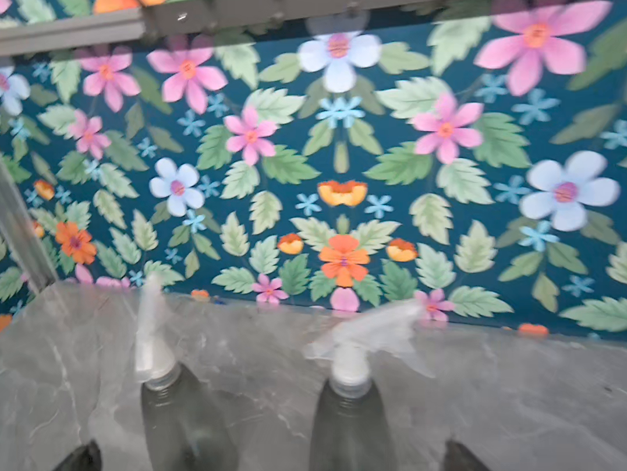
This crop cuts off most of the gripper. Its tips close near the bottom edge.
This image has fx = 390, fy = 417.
Question: What is the Euclidean distance from the gripper fingertips to the smoky-grey pear-shaped bottle at pixel [191, 447]?
(1) 509 millimetres (2) 819 millimetres (3) 316 millimetres (4) 196 millimetres
Answer: (3)

Question: Along the direction of approach, how far does the whitish nozzle at pixel [156, 362] lie ahead of the tips?
(1) 107 millimetres (2) 195 millimetres (3) 354 millimetres
Answer: (2)

Question: how far sideways is the whitish nozzle at pixel [156, 362] from the tool tip
(1) left by 89 millimetres (2) right by 89 millimetres
Answer: (1)

